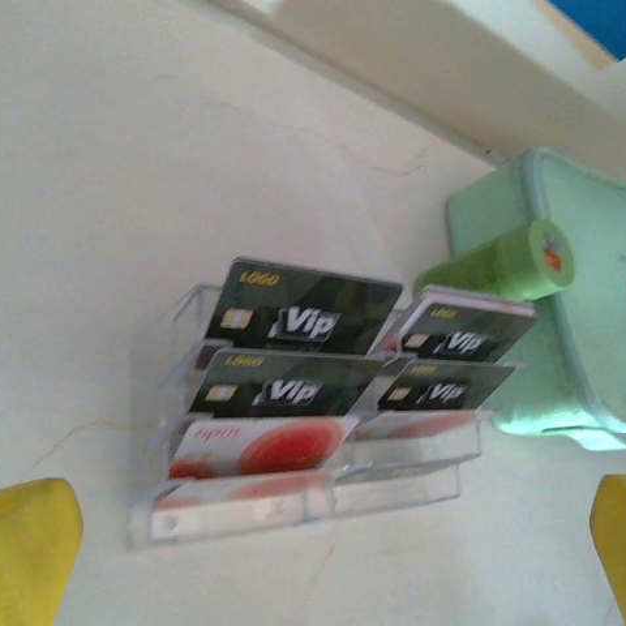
Query: Trading the positions of the mint-green zip pouch seen at x=599, y=313 and the credit cards seen at x=299, y=352, which of them, the credit cards seen at x=299, y=352 or the mint-green zip pouch seen at x=599, y=313, moves to the right?
Result: the credit cards
Query: Turning the camera which way, right or left, would fail to move the small green roll seen at x=494, y=261 toward the centre of the frame?
Result: left
Query: Where would the mint-green zip pouch seen at x=599, y=313 land, top or bottom, once the image is given a quarter-turn counterclockwise?
Result: top
Query: To guard the small green roll seen at x=494, y=261 against a sideways collision with the credit cards seen at x=299, y=352, on which side of the small green roll seen at x=494, y=261 should a bumper go, left or right?
Result: left
